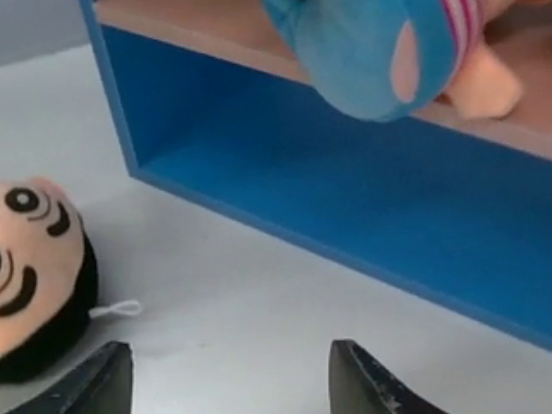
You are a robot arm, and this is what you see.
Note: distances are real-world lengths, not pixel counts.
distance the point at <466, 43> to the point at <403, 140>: 8.9 inches
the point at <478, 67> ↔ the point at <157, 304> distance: 9.2 inches
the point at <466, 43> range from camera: 10.8 inches
